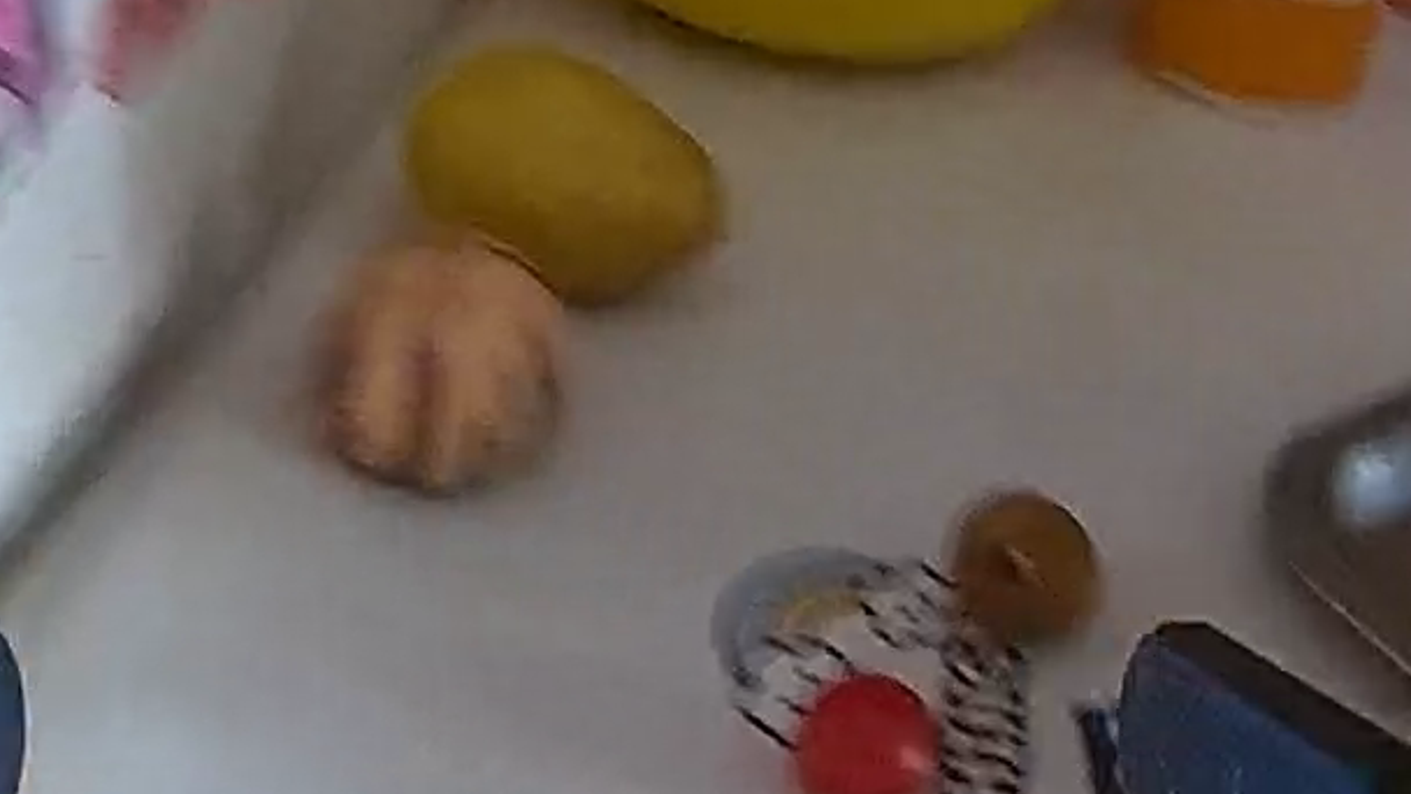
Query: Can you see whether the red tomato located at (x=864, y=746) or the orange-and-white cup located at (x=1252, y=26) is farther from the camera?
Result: The orange-and-white cup.
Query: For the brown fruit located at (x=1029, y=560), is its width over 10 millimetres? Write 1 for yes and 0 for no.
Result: 1
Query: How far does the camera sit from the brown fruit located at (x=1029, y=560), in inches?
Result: 12 inches.
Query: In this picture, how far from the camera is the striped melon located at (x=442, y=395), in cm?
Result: 32 centimetres.
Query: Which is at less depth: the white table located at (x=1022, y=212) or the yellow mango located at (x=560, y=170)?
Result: The yellow mango.
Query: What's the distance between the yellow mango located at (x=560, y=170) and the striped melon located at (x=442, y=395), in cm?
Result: 8 centimetres.
